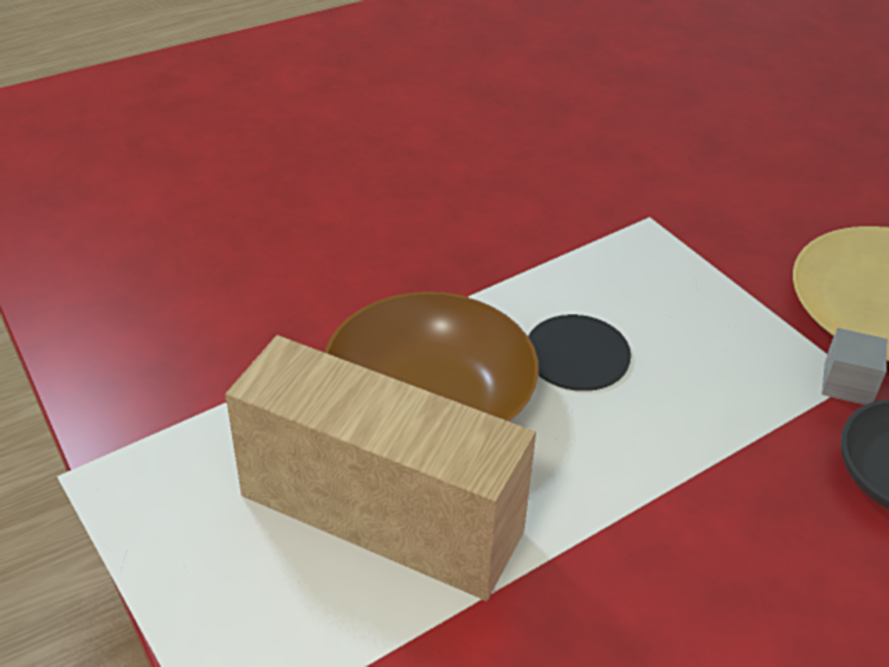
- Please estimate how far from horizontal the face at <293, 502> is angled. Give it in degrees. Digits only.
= 90
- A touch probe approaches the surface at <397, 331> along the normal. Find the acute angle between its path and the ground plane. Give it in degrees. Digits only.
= 49
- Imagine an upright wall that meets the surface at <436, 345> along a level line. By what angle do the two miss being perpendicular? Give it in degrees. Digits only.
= 30
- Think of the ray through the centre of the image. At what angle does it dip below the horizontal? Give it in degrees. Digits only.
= 43
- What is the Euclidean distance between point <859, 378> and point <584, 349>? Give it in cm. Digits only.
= 22.6
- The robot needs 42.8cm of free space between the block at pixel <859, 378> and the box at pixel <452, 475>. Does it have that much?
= no
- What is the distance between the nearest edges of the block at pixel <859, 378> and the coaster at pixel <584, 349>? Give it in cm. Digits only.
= 16.1
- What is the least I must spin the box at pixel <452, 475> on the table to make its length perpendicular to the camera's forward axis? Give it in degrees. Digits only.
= 26
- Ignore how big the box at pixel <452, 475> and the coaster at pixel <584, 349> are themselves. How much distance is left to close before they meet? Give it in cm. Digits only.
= 15.2
